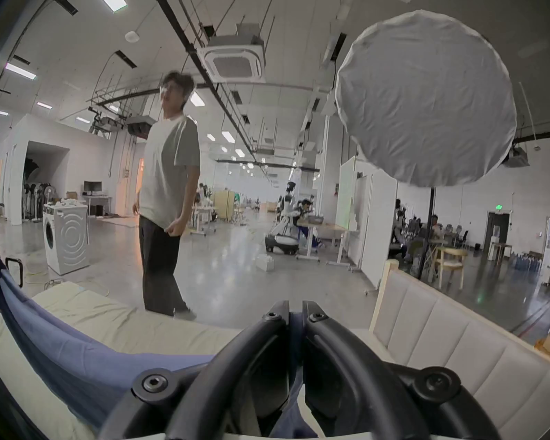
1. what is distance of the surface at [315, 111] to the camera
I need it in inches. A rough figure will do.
249
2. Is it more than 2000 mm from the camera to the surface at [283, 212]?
yes
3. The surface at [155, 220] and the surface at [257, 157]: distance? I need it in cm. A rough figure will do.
714
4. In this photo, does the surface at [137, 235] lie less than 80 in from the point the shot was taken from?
no
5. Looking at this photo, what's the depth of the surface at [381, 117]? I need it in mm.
703
